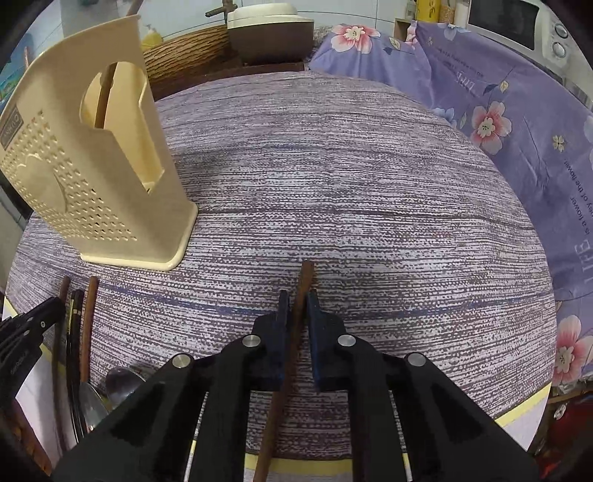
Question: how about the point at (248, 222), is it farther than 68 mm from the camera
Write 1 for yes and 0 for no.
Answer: 1

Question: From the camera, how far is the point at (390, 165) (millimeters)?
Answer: 196 mm

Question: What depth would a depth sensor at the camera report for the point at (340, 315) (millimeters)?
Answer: 123 mm

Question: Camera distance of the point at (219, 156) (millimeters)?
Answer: 213 mm

